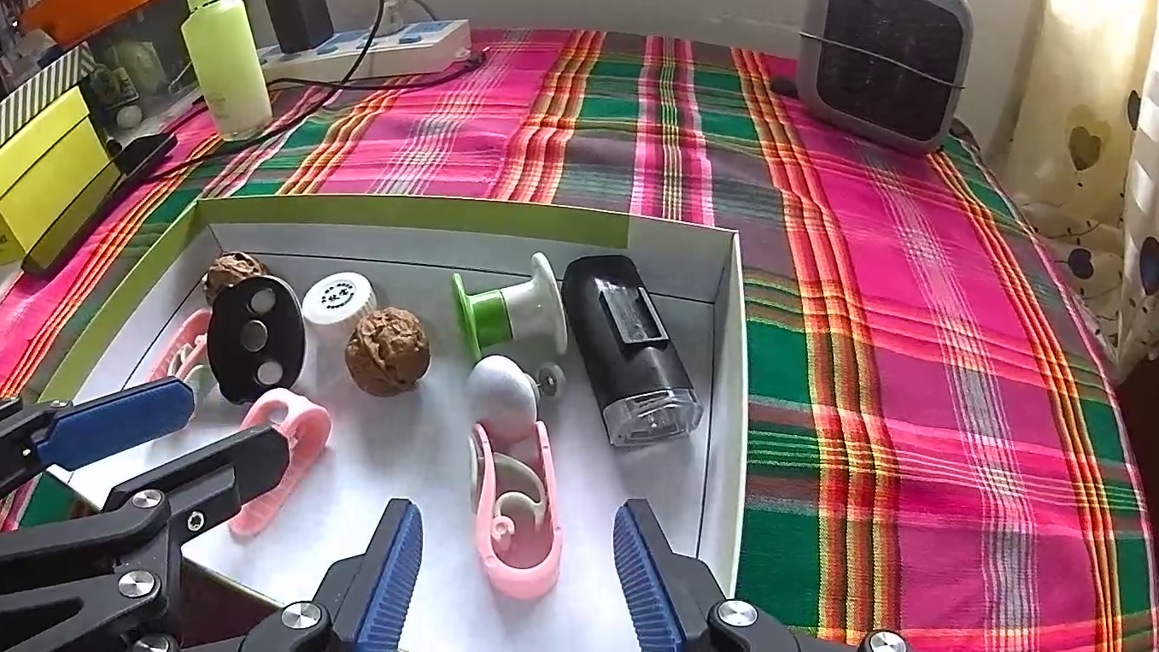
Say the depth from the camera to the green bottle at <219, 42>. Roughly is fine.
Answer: I'd say 0.27 metres.
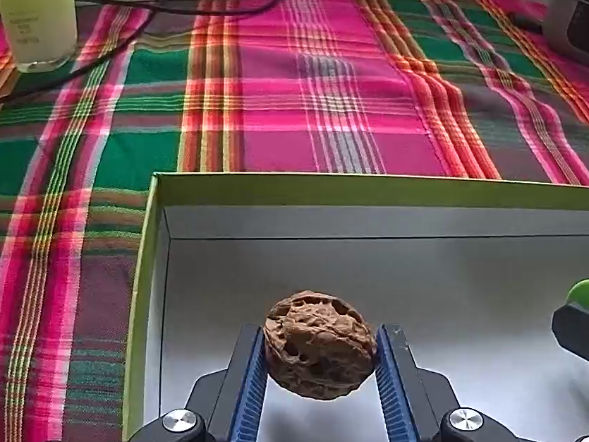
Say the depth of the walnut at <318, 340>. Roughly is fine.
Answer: I'd say 0.10 metres.
